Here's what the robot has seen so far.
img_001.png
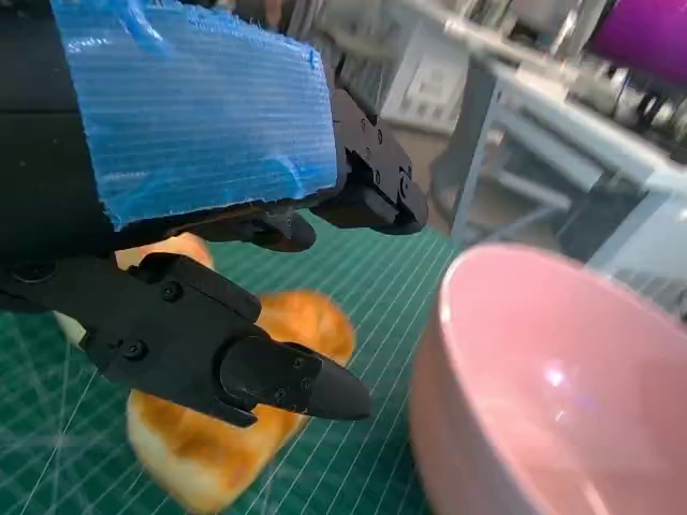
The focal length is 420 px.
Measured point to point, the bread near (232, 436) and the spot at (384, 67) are 296.7 cm apart.
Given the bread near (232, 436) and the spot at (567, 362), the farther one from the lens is the spot at (567, 362).
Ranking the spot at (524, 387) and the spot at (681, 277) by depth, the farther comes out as the spot at (681, 277).
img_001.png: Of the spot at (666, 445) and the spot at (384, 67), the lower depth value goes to the spot at (666, 445).
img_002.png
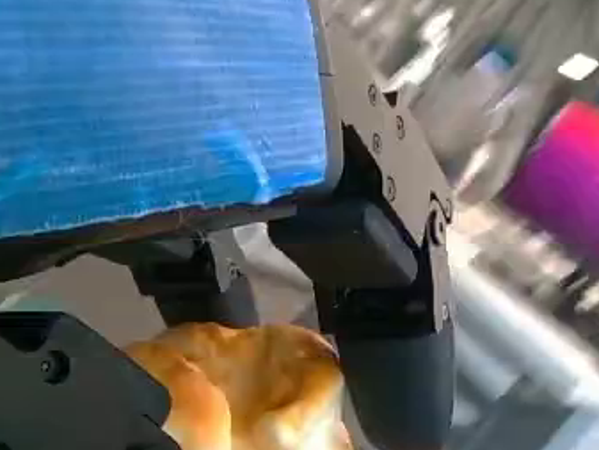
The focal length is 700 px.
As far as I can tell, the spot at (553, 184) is 181.4 cm from the camera.
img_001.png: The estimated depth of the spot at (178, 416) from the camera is 15.5 cm.
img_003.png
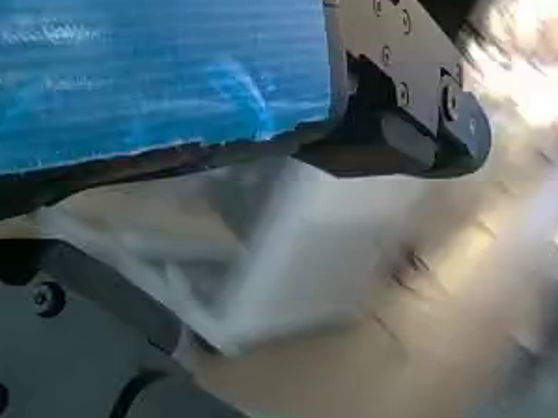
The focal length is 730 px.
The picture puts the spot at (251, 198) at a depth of 154.5 cm.
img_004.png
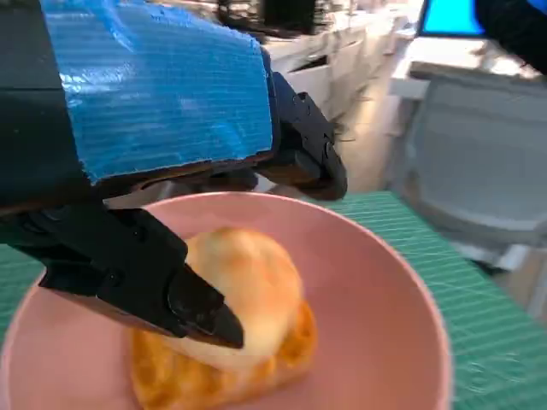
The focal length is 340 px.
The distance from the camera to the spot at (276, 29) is 158.9 cm.
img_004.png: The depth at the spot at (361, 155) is 224.4 cm.
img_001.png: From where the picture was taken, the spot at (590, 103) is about 156.9 cm away.
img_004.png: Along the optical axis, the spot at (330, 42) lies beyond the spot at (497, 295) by 144.5 cm.
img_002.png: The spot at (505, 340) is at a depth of 134.3 cm.
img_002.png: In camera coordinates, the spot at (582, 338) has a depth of 161.1 cm.
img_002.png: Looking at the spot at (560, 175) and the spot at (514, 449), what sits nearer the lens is the spot at (514, 449).
